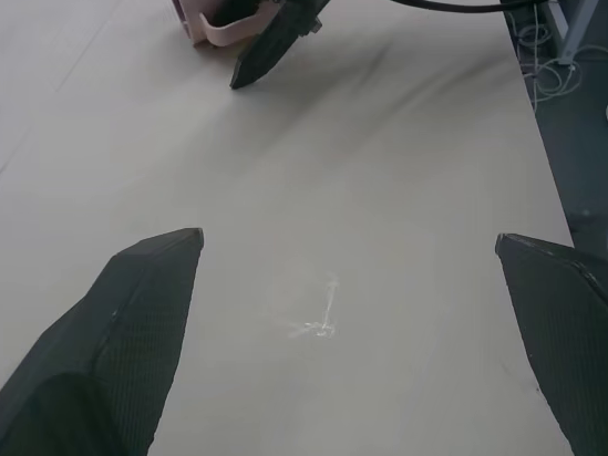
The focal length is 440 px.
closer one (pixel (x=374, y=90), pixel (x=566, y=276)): pixel (x=566, y=276)
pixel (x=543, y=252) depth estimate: 82 millimetres
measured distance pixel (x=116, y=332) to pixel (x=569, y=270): 73 millimetres
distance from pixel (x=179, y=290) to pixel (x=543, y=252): 71 millimetres
